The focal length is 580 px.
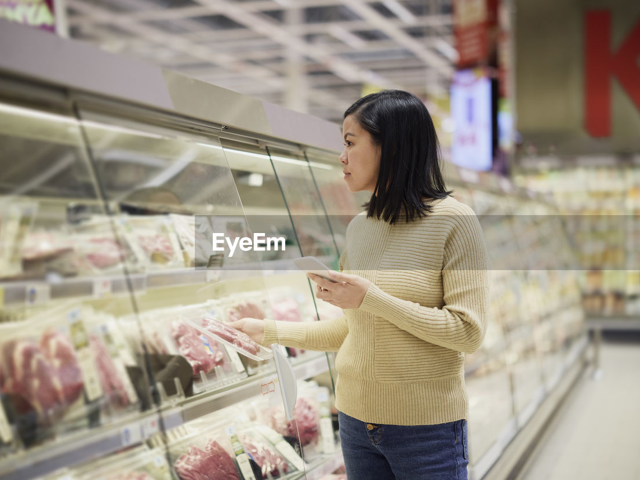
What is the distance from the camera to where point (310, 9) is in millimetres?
13058

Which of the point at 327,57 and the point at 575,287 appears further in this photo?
the point at 327,57

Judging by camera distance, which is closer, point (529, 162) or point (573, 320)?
point (573, 320)

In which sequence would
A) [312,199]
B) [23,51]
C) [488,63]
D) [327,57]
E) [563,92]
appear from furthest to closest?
1. [327,57]
2. [488,63]
3. [563,92]
4. [312,199]
5. [23,51]

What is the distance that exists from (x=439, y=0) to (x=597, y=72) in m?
3.83

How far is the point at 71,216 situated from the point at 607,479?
3892 mm

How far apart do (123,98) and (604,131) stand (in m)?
9.21

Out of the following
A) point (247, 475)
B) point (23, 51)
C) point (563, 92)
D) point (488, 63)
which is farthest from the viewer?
point (488, 63)

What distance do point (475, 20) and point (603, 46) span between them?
223 cm

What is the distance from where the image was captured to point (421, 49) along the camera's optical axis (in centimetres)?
1419

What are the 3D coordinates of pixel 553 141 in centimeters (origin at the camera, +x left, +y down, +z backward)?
(-373, -157, -939)

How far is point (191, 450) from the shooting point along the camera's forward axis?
1.82 m

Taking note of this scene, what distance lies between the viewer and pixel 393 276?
1.65m

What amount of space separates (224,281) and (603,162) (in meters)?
9.03

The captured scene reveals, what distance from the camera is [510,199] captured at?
5491mm

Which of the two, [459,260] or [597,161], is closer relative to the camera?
[459,260]

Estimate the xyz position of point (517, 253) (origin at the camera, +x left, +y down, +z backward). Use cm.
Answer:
(-173, 11, -512)

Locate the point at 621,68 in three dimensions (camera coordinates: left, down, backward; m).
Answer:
(-4.61, -2.62, -9.05)

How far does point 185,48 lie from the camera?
13509mm

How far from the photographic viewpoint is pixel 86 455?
133cm

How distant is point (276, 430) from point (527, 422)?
110 inches

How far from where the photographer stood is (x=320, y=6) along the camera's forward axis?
12.8m

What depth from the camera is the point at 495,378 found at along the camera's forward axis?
4.00 metres
